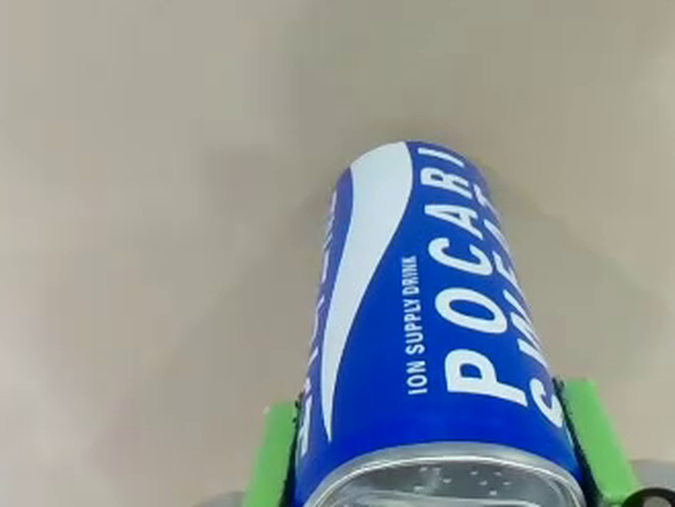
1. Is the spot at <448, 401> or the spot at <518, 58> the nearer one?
the spot at <448, 401>
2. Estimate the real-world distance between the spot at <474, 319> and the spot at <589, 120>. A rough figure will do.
12 cm
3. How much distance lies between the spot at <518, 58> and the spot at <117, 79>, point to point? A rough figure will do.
12 cm
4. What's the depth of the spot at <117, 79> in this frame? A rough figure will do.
23 cm
